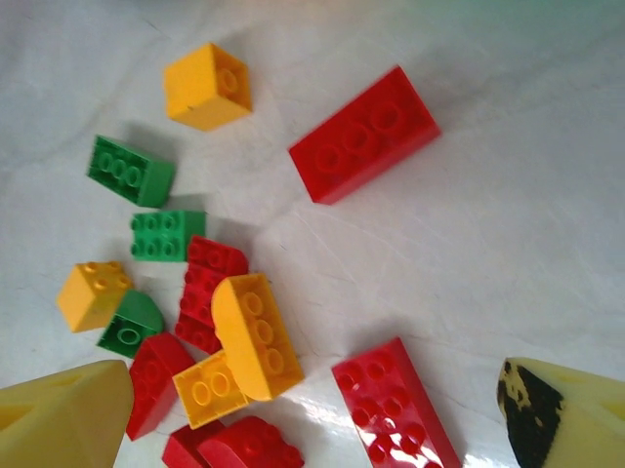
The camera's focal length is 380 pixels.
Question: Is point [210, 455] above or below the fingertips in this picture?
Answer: below

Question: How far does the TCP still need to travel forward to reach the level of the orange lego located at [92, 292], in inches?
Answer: 5.6 inches

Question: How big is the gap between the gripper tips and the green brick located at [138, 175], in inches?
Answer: 8.5 inches

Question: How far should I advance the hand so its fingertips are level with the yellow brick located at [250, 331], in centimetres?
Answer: 8.4 centimetres

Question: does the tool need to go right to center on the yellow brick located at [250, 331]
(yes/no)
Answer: no

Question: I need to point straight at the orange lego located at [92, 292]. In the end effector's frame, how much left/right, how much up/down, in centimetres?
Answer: left 14.6 centimetres / down 7.5 centimetres

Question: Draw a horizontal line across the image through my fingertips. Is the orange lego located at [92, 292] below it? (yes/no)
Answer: no

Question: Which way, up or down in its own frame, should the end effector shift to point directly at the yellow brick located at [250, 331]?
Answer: down

